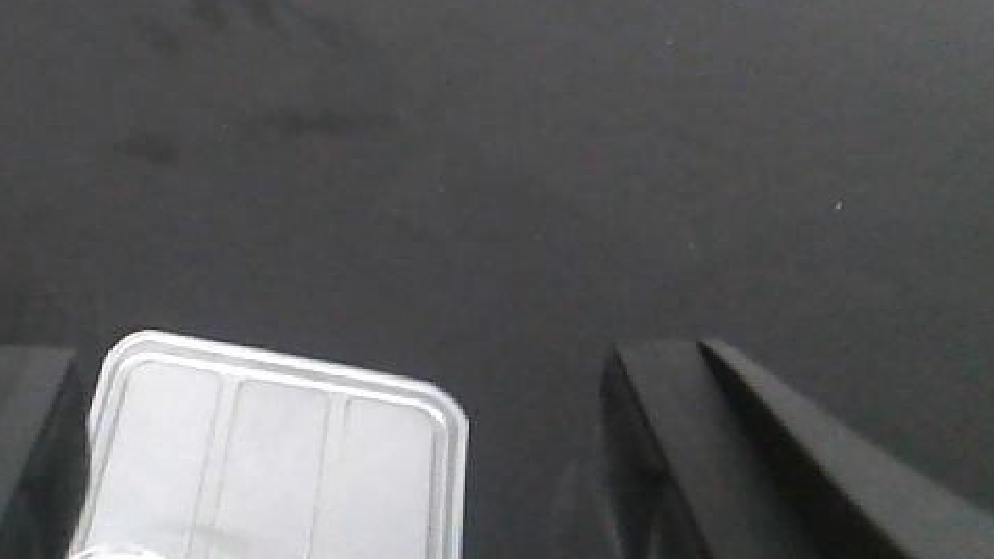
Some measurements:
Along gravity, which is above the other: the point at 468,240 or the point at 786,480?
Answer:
the point at 786,480
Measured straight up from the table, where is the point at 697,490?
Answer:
around 31.5 cm
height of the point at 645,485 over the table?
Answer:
around 30.7 cm
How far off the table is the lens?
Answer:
around 39.7 cm
